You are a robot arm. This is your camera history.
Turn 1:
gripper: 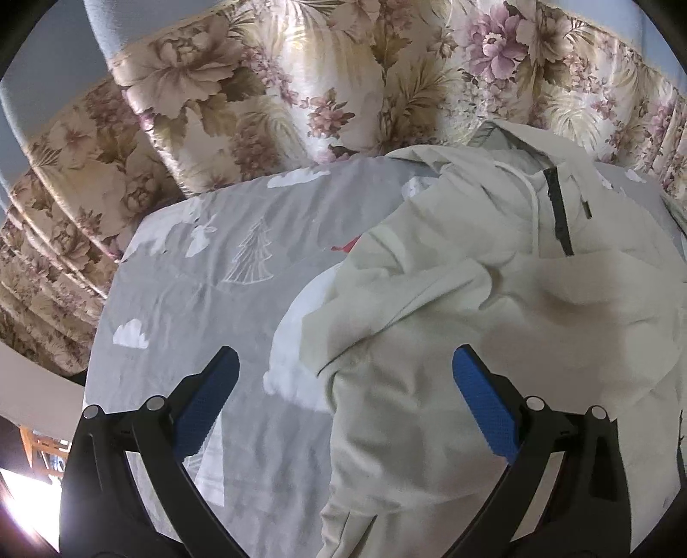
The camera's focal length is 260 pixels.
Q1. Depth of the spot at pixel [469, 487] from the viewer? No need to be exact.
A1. Estimated at 10 cm.

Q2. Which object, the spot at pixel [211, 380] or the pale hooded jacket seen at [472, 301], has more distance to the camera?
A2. The pale hooded jacket seen at [472, 301], I'd say.

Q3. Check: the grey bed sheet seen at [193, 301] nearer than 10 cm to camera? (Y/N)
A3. N

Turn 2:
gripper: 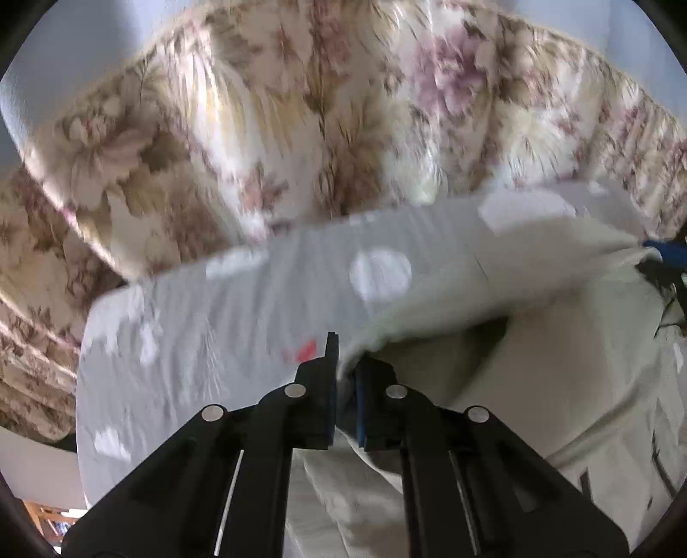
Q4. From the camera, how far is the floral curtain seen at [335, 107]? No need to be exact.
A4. The camera is 28 cm from the floral curtain seen at [335, 107].

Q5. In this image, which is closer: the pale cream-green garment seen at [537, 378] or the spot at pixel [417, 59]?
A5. It's the pale cream-green garment seen at [537, 378].

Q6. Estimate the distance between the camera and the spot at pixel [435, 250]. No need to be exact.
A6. It's roughly 26 cm from the lens.

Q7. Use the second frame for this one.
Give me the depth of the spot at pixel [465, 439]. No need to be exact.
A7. 6 cm.

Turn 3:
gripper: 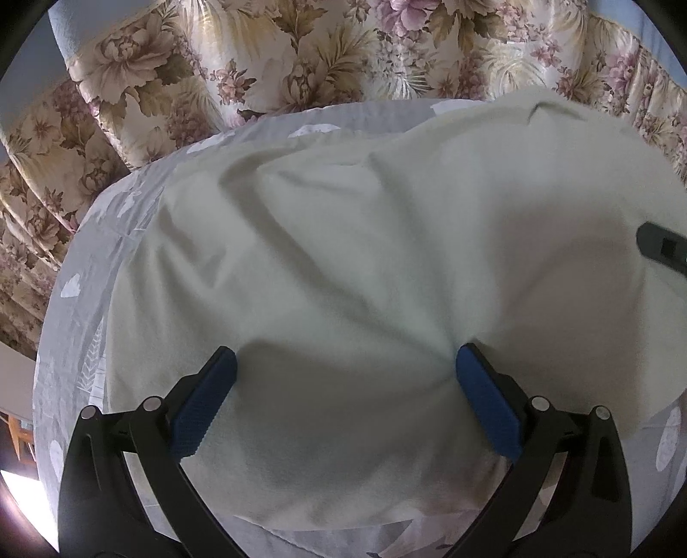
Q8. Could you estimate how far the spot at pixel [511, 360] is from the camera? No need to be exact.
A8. About 9 cm.

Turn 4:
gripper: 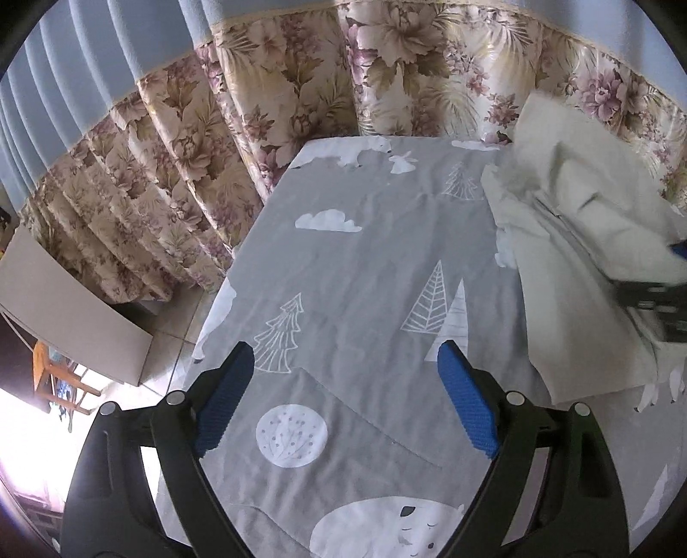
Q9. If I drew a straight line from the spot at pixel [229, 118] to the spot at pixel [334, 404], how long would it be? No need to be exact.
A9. roughly 48 cm

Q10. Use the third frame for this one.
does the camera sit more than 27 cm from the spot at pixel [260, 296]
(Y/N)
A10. N

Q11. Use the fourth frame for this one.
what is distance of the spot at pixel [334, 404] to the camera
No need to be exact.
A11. I'd estimate 19 cm.

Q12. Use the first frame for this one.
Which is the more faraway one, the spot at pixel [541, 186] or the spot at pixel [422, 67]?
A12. The spot at pixel [422, 67], I'd say.

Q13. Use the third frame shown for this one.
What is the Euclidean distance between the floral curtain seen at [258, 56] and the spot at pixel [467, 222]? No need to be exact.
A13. Around 31 cm, point to point.

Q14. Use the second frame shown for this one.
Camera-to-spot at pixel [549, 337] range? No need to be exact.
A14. It's 17 cm away.

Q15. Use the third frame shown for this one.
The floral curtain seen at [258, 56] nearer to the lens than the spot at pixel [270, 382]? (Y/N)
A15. N

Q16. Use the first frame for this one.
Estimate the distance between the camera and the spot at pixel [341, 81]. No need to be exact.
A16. Depth: 23 cm.

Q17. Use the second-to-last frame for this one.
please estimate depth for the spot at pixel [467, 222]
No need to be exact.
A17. The camera is 11 cm from the spot at pixel [467, 222].

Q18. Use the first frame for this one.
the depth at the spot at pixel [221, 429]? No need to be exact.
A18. Looks like 16 cm.

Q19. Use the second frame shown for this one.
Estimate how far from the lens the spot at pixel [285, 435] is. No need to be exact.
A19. About 6 cm from the camera.

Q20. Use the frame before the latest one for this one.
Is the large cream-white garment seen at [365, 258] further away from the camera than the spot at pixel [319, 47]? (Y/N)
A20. N

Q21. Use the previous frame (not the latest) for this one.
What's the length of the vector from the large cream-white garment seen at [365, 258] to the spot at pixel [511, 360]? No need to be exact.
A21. Approximately 8 cm.

